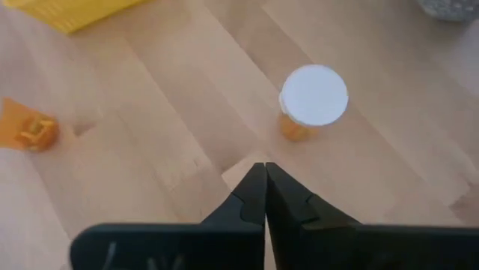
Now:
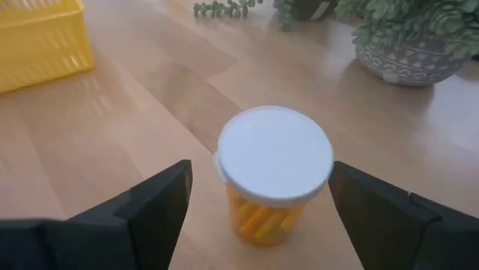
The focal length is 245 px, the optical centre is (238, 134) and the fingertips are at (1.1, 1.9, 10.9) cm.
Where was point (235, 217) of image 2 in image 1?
[284, 126]
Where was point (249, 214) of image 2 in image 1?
[292, 126]
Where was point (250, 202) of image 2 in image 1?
[295, 123]
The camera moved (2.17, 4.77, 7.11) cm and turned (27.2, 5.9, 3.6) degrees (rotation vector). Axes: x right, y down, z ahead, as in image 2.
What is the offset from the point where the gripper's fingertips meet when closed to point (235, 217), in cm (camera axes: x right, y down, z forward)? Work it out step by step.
Match in image 1: (284, 126)
Lens distortion: small
Without the rotation = (284, 126) rotated by (-27.2, -5.9, -3.6) degrees = (264, 247)
Parallax in y = 247 - 217 = 30 px
Pixels from centre = 247 - 134 = 113 px
Depth = (focal length * move down - pixels from centre * move ahead) / parallax = (245 * 4.77 - 113 * 7.11) / 30 = (1168.65 - 803.43) / 30 = 365.22 / 30 = 12.2 cm
Right of the camera = (x - centre x) * depth / focal length = (235 - 238) * 12.2 / 245 = -0.1 cm
Down from the camera = (y - centre y) * depth / focal length = (217 - 134) * 12.2 / 245 = 4.1 cm
From the fingertips = (right, down, depth) - fingertips = (-0.1, 4.1, 12.2) - (1.1, 1.9, 10.9) = (-1.2, 2.2, 1.3) cm
Between the fingers? no
